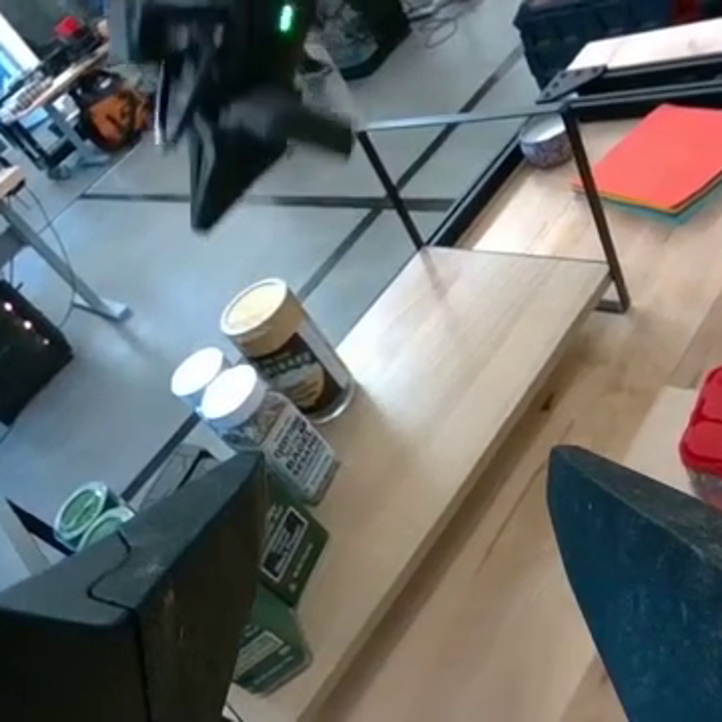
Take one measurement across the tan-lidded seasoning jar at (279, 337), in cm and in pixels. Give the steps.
Actual size ~ 12.3 cm
Opposite edges: (241, 292), (342, 411)
Size in pixels = sqrt((342 - 241)**2 + (411 - 292)**2) = 156 px
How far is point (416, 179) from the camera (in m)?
2.672
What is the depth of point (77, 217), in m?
4.889
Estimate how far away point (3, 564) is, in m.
2.262
